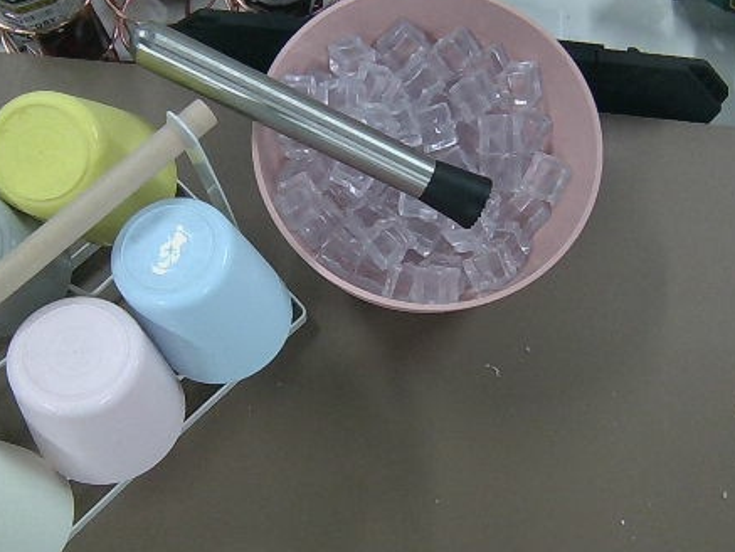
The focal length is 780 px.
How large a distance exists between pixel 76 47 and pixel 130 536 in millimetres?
356

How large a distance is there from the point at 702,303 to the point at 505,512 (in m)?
0.196

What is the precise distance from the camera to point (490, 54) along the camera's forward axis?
0.493 meters

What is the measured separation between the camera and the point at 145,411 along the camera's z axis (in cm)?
36.2

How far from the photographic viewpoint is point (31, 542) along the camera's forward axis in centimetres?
36.4

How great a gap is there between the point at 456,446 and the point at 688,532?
15.7 centimetres

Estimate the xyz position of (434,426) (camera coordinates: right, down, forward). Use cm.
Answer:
(4.3, 9.6, 49.3)

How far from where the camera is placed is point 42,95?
0.373 m

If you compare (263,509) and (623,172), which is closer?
(263,509)

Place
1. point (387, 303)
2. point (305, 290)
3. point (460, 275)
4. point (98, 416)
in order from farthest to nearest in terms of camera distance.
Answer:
point (305, 290)
point (460, 275)
point (387, 303)
point (98, 416)

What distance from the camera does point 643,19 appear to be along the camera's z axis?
2.301 feet

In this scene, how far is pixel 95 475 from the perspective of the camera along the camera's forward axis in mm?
382

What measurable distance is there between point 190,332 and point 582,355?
0.874ft

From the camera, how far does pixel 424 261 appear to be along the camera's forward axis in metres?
0.480

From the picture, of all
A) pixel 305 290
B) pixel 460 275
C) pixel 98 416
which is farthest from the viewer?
pixel 305 290

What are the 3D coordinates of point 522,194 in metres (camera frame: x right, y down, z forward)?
(0.096, -0.051, 0.487)

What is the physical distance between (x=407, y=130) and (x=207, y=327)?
0.187m

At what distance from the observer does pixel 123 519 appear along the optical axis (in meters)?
0.472

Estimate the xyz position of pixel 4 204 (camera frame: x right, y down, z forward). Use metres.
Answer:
(-0.167, -0.032, 0.372)

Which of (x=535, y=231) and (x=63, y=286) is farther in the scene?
(x=535, y=231)

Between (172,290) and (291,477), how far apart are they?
0.596 ft

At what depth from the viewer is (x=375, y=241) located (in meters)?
0.474

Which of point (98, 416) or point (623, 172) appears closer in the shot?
point (98, 416)
